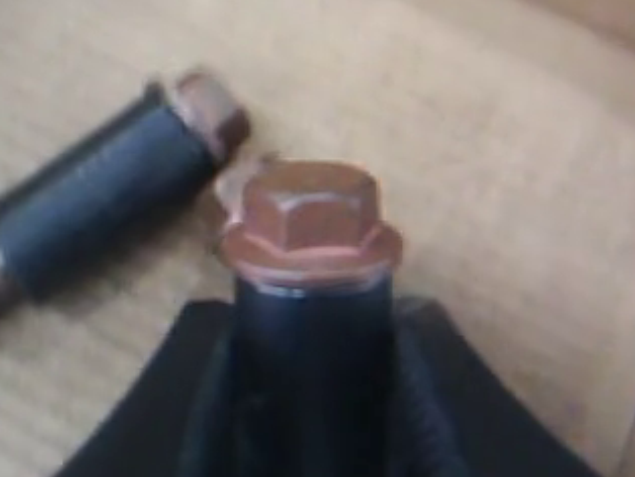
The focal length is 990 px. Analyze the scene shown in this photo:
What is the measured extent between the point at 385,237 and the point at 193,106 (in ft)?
0.167

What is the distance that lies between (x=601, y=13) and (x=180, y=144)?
0.082 meters

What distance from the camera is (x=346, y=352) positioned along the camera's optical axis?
108 millimetres

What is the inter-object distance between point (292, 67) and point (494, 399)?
0.091 meters

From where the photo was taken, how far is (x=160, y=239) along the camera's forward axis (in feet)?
0.526

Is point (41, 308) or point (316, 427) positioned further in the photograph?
point (41, 308)

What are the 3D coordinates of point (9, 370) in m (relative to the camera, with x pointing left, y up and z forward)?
(0.046, -0.019, 0.153)

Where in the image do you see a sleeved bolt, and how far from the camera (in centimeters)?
(310, 354), 10.8 centimeters

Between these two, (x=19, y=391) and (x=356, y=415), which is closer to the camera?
(x=356, y=415)

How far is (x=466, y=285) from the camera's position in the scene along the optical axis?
0.167 m

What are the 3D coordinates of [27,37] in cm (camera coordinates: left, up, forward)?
(4.9, 3.4, 16.5)

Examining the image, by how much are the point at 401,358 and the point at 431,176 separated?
7.1 cm

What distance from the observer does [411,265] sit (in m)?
0.166

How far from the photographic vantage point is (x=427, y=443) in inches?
3.71

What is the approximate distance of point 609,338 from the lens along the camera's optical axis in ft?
0.552

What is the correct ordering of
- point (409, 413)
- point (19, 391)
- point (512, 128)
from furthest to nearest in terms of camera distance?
point (512, 128), point (19, 391), point (409, 413)

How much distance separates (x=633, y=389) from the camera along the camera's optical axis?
0.166 metres

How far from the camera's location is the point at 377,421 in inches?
4.48
